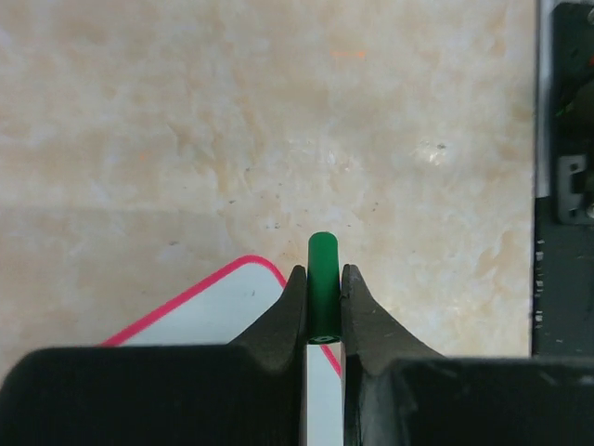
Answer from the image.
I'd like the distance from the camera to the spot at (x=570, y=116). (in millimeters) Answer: Approximately 322mm
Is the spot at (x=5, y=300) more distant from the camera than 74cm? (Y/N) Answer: N
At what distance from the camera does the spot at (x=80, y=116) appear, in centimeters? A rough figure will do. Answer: Approximately 33cm
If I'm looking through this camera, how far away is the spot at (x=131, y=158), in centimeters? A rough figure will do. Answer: Approximately 33cm
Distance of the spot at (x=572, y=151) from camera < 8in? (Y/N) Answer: N
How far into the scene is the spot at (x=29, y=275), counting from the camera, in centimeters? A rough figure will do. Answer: Approximately 32cm
